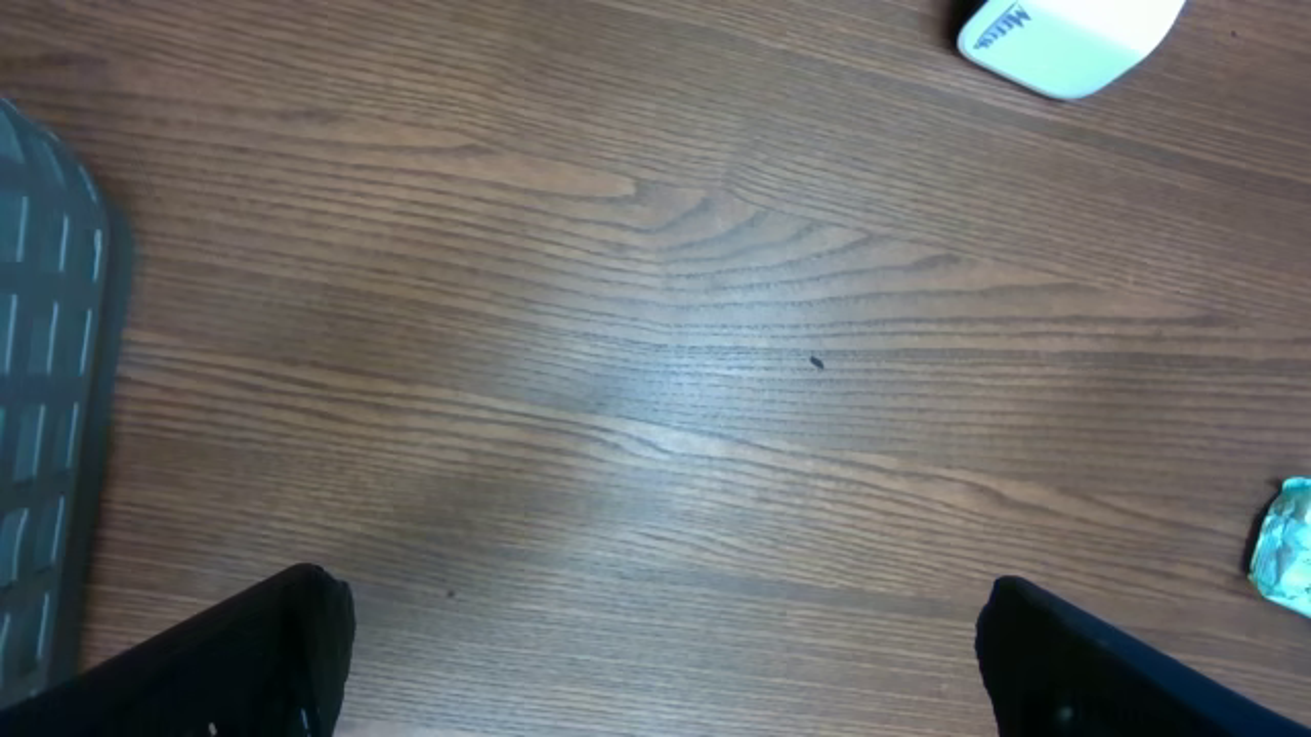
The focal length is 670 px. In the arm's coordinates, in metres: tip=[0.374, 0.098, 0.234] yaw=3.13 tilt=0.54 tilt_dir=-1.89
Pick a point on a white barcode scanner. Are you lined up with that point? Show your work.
White barcode scanner: at (1058, 44)
Where the gripper would land: (567, 462)
Error right in the image ≈ 0.246 m
Error up in the image ≈ 0.220 m
Image right, in the arm's axes = (cos(yaw), sin(yaw)) = (cos(3.13), sin(3.13)) = (-1.000, 0.012)
Image up, in the arm's axes = (-sin(yaw), cos(yaw)) = (-0.012, -1.000)
Move = error right × image right + error up × image up = 0.246 × (-1.000, 0.012) + 0.220 × (-0.012, -1.000) = (-0.249, -0.217) m
Target = tip + move = (0.374, 0.098) + (-0.249, -0.217) = (0.125, -0.119) m
Length of the move = √((-0.249)² + (-0.217)²) = 0.330 m
Lined up (within 0.02 m)? 0.330 ≥ 0.02, so no
